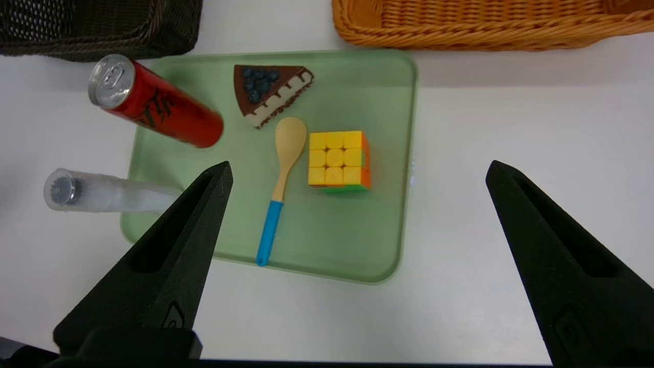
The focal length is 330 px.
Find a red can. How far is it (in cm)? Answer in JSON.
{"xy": [130, 91], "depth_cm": 30.3}
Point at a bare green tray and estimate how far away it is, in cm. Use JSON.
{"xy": [339, 229], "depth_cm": 38.1}
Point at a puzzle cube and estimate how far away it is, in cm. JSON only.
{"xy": [339, 150], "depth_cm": 33.7}
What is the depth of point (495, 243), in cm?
33.8
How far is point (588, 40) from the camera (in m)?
0.311
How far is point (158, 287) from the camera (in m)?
0.069
